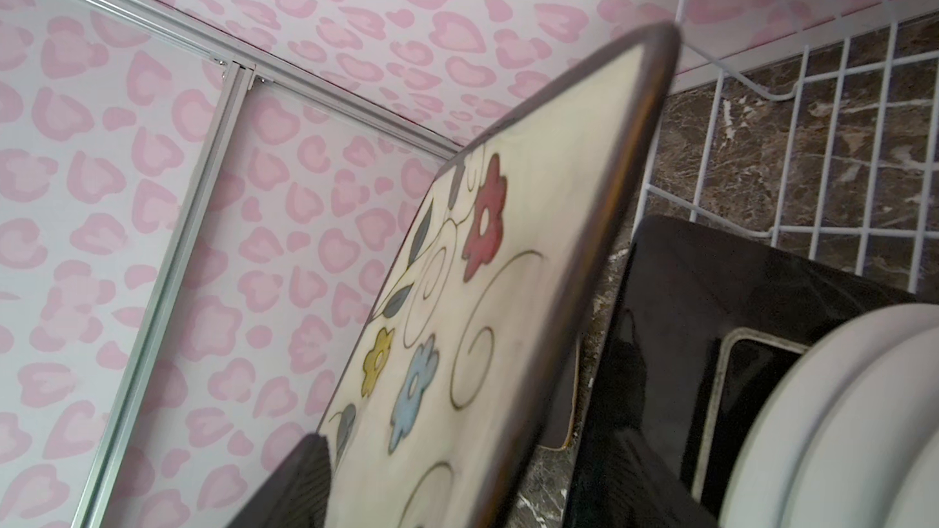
For this image, determine the depth of the plate seen at x=828, y=366. In inches, please. Round it. Digits only.

6

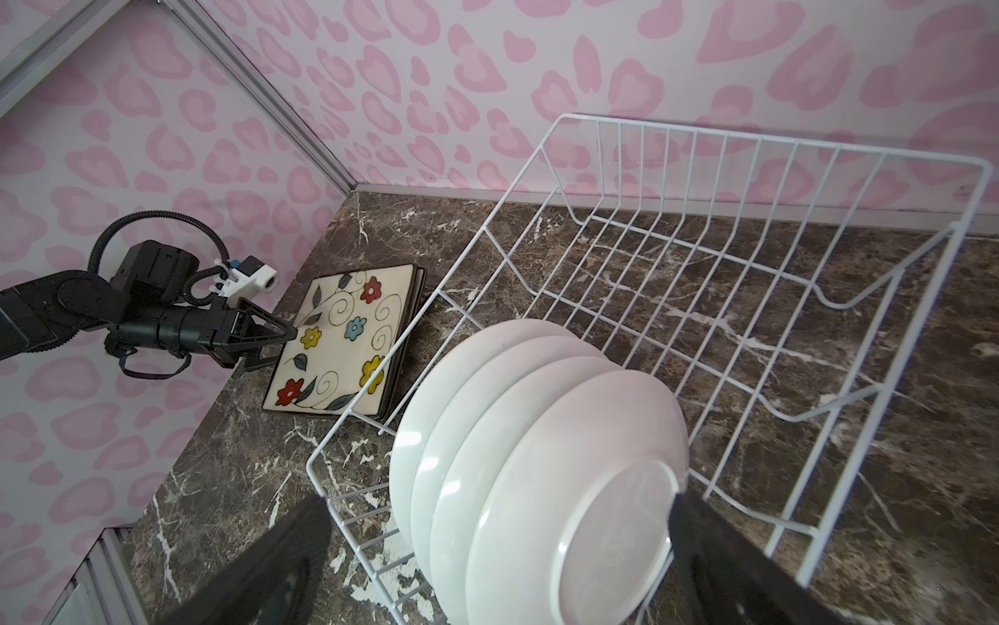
For this image, determine the depth of the dish rack seen at x=671, y=213. In inches, please. Round it. Digits only.

17

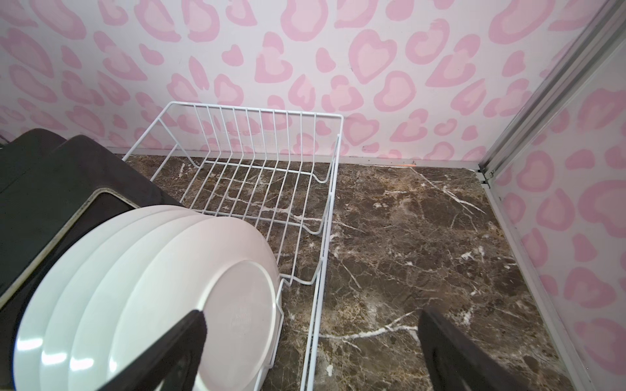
For this image, determine the depth of the plate seen at x=214, y=270. In inches, please. Round it. Digits only.

8

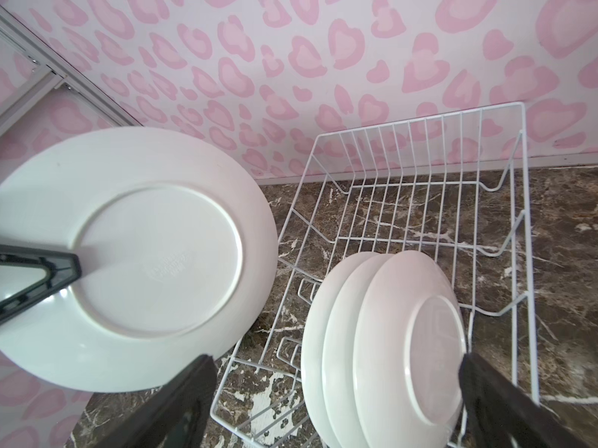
For this image, determine the depth of the round plate seen at x=136, y=198. In inches, please. Round it. Digits only.

7

